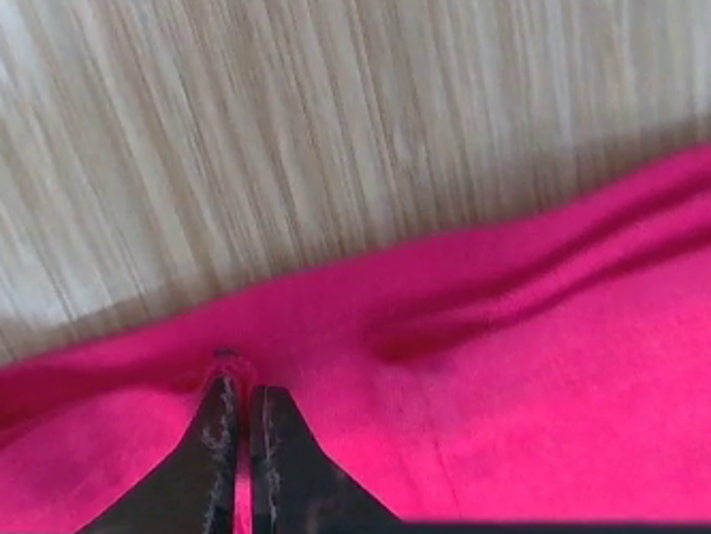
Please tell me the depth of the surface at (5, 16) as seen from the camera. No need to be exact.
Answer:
12 cm
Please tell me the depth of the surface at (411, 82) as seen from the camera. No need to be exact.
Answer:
13 cm
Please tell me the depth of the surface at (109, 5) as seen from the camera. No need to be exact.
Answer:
12 cm
